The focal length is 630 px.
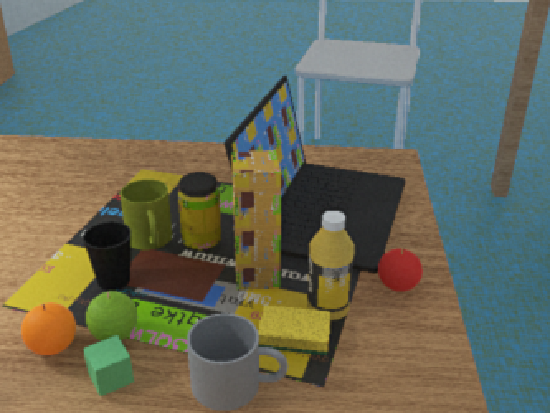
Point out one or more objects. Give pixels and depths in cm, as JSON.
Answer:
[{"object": "jar", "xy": [199, 210], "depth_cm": 100.8}, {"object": "mug", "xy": [233, 377], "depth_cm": 74.7}, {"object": "bottle", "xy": [331, 266], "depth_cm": 86.4}, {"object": "block", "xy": [109, 365], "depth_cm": 77.4}]

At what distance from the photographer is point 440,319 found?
919 mm

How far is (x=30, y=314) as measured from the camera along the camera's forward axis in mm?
827

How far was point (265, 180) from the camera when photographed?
0.870 meters

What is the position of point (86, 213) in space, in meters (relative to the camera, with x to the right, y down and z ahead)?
(-0.345, 0.014, 1.149)

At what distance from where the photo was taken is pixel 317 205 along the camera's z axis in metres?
1.153

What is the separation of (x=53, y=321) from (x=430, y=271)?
57.0 cm

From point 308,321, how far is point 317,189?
38.4 cm

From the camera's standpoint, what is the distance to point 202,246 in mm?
1046

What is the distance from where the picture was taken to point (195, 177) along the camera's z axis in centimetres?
102.5

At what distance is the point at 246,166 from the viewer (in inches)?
34.60

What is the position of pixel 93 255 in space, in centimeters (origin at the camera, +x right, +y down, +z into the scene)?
(-26.7, 7.2, 92.1)

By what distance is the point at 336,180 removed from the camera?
123.2 centimetres

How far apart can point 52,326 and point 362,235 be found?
51.9 cm
